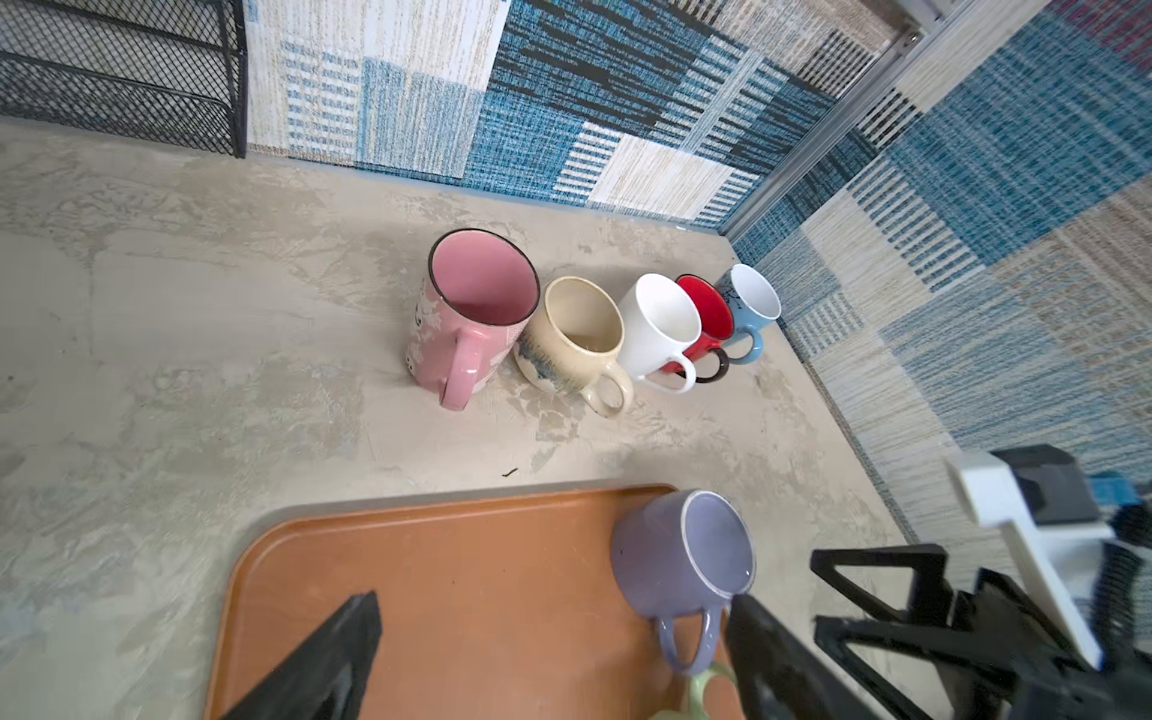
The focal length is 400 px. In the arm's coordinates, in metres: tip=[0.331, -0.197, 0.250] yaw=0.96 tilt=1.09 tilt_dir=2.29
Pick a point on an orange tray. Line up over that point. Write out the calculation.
Orange tray: pixel (513, 631)
Going straight down, the gripper lands at: (402, 612)
Gap right in the image ≈ 0.080 m
Gap up in the image ≈ -0.011 m
Image right, in the arm's axes = (cos(yaw), sin(yaw)) = (cos(0.96), sin(0.96)) = (0.574, 0.819)
Image up, in the arm's axes = (-sin(yaw), cos(yaw)) = (-0.819, 0.574)
Move = gap right · image right + gap up · image up = 0.080 · (0.574, 0.819) + (-0.011) · (-0.819, 0.574) = (0.055, 0.059) m
Target = tip + move = (0.331, -0.197) + (0.055, 0.059) = (0.386, -0.138) m
Distance to move = √(0.055² + 0.059²) = 0.081 m
Lined up before moving (within 0.02 m)? 0.081 ≥ 0.02, so no
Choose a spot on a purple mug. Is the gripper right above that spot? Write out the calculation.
Purple mug: pixel (681, 543)
Going straight down, the gripper lands at: (402, 612)
Gap right in the image ≈ 0.178 m
Gap up in the image ≈ 0.038 m
Image right, in the arm's axes = (cos(yaw), sin(yaw)) = (cos(0.96), sin(0.96)) = (0.574, 0.819)
Image up, in the arm's axes = (-sin(yaw), cos(yaw)) = (-0.819, 0.574)
Move = gap right · image right + gap up · image up = 0.178 · (0.574, 0.819) + 0.038 · (-0.819, 0.574) = (0.071, 0.168) m
Target = tip + move = (0.331, -0.197) + (0.071, 0.168) = (0.402, -0.029) m
Distance to move = √(0.071² + 0.168²) = 0.182 m
Lined up (within 0.02 m)? 0.182 ≥ 0.02, so no
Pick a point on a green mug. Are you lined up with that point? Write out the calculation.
Green mug: pixel (717, 671)
Going straight down, the gripper lands at: (402, 612)
Gap right in the image ≈ 0.236 m
Gap up in the image ≈ -0.037 m
Image right, in the arm's axes = (cos(yaw), sin(yaw)) = (cos(0.96), sin(0.96)) = (0.574, 0.819)
Image up, in the arm's axes = (-sin(yaw), cos(yaw)) = (-0.819, 0.574)
Move = gap right · image right + gap up · image up = 0.236 · (0.574, 0.819) + (-0.037) · (-0.819, 0.574) = (0.166, 0.172) m
Target = tip + move = (0.331, -0.197) + (0.166, 0.172) = (0.497, -0.025) m
Distance to move = √(0.166² + 0.172²) = 0.239 m
Lined up (within 0.02 m)? 0.239 ≥ 0.02, so no
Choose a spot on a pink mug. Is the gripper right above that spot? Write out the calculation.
Pink mug: pixel (470, 333)
Going straight down, the gripper lands at: (402, 612)
Gap right in the image ≈ 0.002 m
Gap up in the image ≈ 0.152 m
Image right, in the arm's axes = (cos(yaw), sin(yaw)) = (cos(0.96), sin(0.96)) = (0.574, 0.819)
Image up, in the arm's axes = (-sin(yaw), cos(yaw)) = (-0.819, 0.574)
Move = gap right · image right + gap up · image up = 0.002 · (0.574, 0.819) + 0.152 · (-0.819, 0.574) = (-0.123, 0.089) m
Target = tip + move = (0.331, -0.197) + (-0.123, 0.089) = (0.208, -0.108) m
Distance to move = √((-0.123)² + 0.089²) = 0.152 m
Lined up (within 0.02 m)? 0.152 ≥ 0.02, so no
